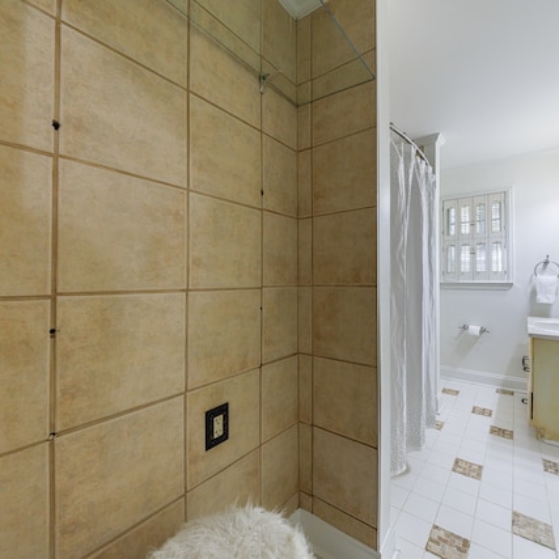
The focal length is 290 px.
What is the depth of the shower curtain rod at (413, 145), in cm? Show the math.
Edge pixels: (389, 124), (433, 164)
Real size ~ 35.5 cm
Size in the image = sqrt((433 - 389)**2 + (164 - 124)**2) = 59 px
Depth = focal length * real size / size in the image = 290 * 35.5 / 59 = 174.5 cm
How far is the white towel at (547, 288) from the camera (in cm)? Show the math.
Edge pixels: (545, 274), (545, 304)
Real size ~ 26.8 cm
Size in the image = 304 - 274 = 30 px
Depth = focal length * real size / size in the image = 290 * 26.8 / 30 = 259.1 cm
